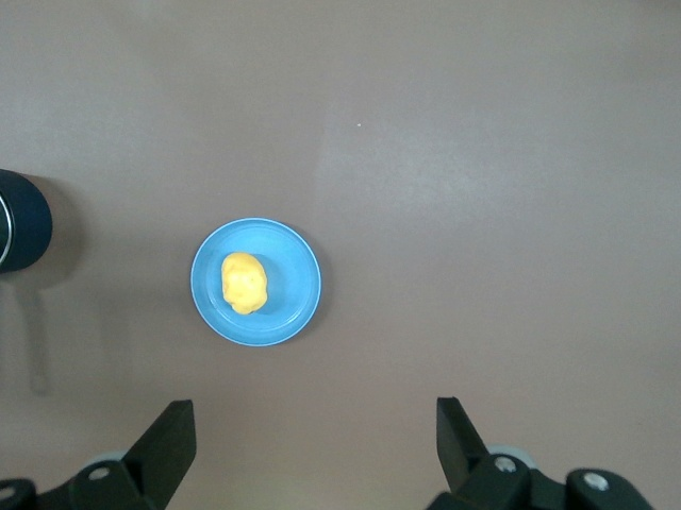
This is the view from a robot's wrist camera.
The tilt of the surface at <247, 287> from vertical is 80 deg.
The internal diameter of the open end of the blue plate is 17.9 centimeters.
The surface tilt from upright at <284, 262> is 86 deg.
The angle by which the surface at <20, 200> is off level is 85 deg.
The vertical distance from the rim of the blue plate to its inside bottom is 1.4 centimeters.
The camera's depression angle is 83 deg.
